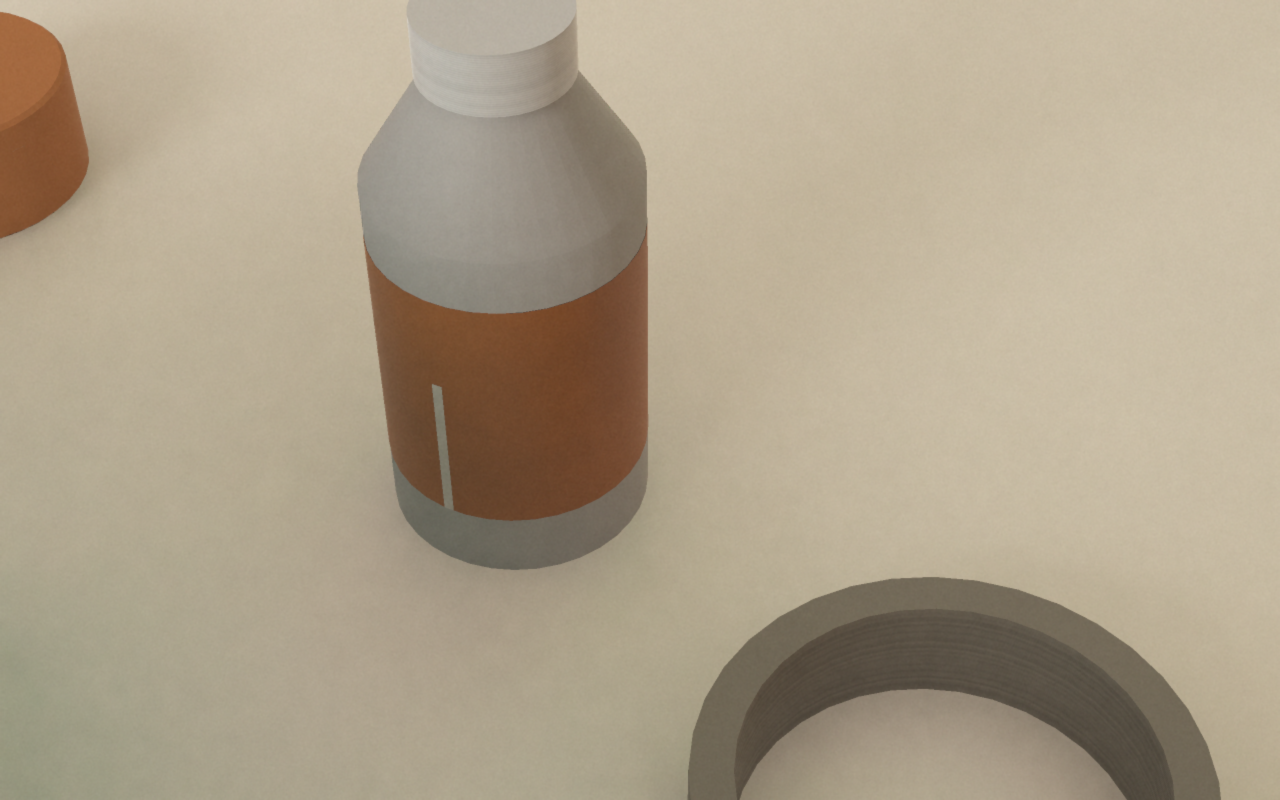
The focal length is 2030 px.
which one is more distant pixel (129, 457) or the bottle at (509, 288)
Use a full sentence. Of pixel (129, 457) and the bottle at (509, 288), the one with the larger depth is pixel (129, 457).
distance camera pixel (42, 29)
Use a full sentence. The estimated depth of pixel (42, 29) from the camera is 51.0 cm.
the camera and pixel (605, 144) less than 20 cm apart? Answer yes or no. no
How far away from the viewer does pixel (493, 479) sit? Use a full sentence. Relative to the camera, pixel (493, 479) sits at a depth of 40.1 cm.
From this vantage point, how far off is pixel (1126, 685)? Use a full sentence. The distance from the camera to pixel (1126, 685) is 36.7 cm.
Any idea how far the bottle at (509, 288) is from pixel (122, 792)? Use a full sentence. As the crow flies, the bottle at (509, 288) to pixel (122, 792) is 12.0 cm.
